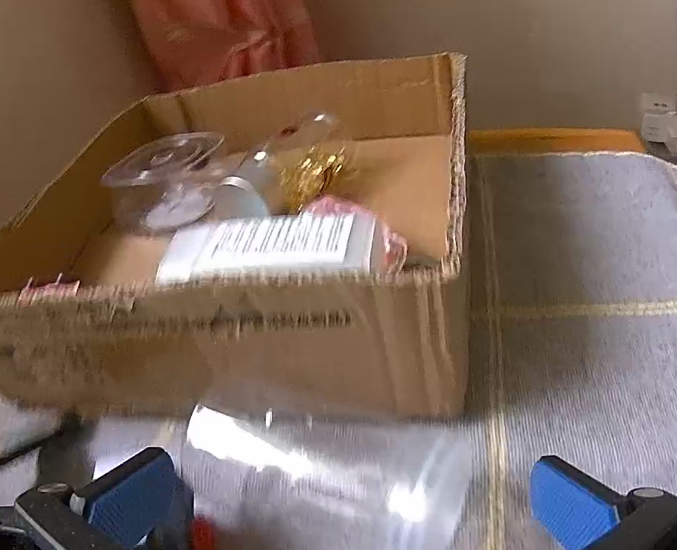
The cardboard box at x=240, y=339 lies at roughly 19.8 cm from the camera.
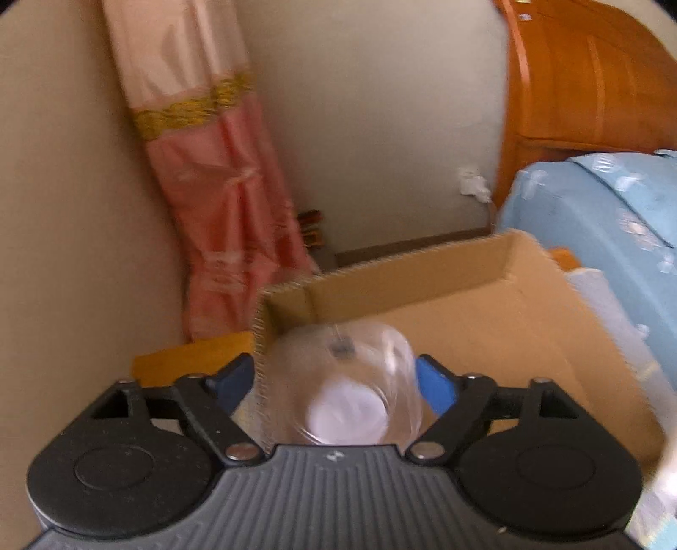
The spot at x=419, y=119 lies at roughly 80.6 cm from the camera.
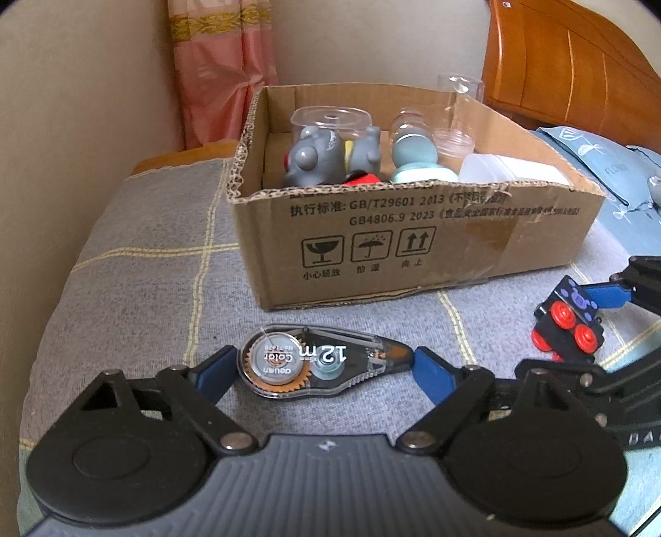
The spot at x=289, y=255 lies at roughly 14.4 cm from the camera.
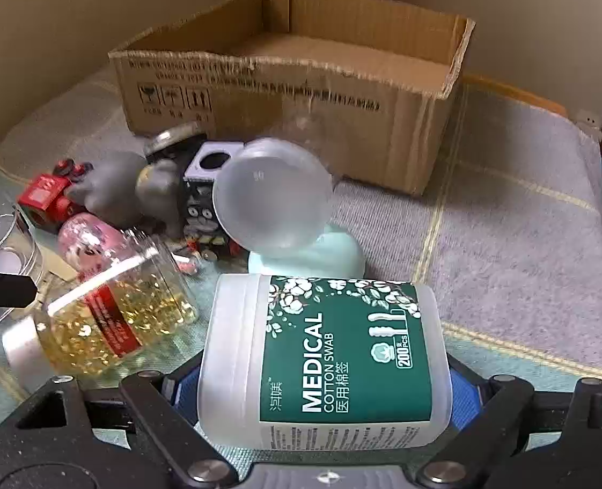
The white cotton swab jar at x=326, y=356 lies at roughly 10.9 cm from the camera.
